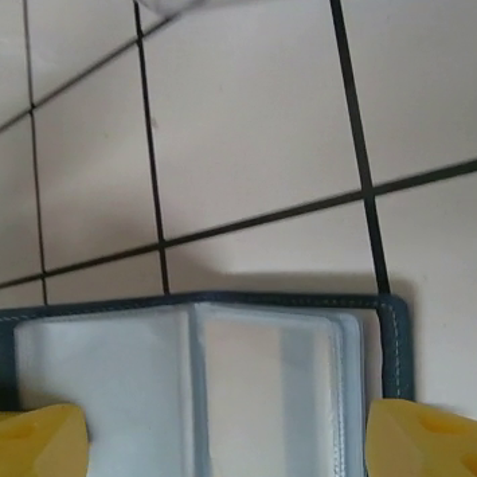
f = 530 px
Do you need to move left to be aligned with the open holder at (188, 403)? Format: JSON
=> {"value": true}
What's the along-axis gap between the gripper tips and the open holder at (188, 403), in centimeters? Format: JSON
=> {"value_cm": 7.4}
